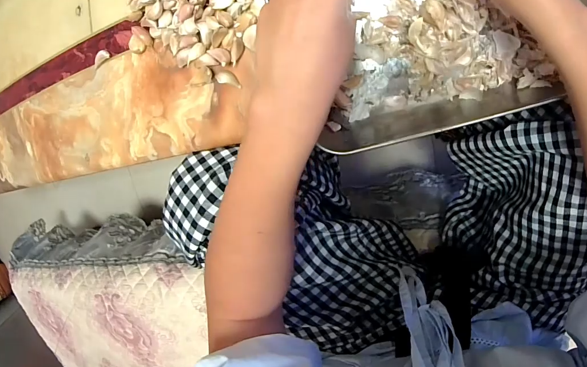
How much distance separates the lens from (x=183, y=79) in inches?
11.94

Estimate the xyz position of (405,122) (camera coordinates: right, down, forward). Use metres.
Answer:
(0.093, -0.051, 0.280)

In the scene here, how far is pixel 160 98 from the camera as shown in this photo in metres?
0.315

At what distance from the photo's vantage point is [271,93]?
185 mm

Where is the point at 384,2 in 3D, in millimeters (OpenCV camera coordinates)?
(68, -142, 244)

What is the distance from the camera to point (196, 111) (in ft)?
1.022

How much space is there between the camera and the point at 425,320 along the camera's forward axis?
277 mm

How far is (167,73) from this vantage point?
0.998 feet

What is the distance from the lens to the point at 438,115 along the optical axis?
0.272 metres

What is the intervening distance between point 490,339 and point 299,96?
0.345 meters

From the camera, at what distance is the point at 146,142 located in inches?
13.23

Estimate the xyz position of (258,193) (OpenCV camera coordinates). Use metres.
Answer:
(-0.022, 0.006, 0.218)

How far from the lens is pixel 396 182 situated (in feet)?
2.020
